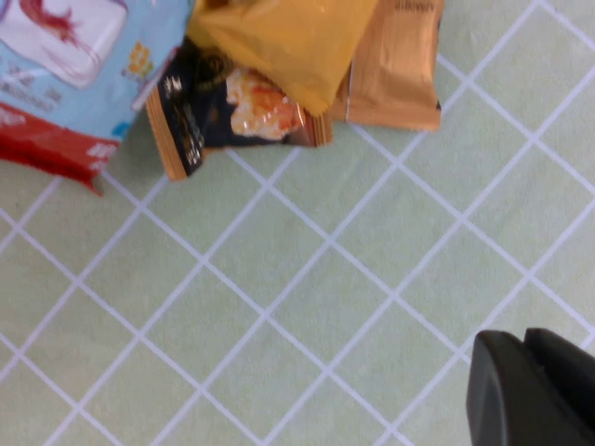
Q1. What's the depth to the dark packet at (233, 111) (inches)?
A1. 10 inches

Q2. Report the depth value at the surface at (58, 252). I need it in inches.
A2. 11 inches

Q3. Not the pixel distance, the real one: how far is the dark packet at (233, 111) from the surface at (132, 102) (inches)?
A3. 2 inches

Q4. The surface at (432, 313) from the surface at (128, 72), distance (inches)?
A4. 7 inches

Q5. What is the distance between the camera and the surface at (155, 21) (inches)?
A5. 8 inches

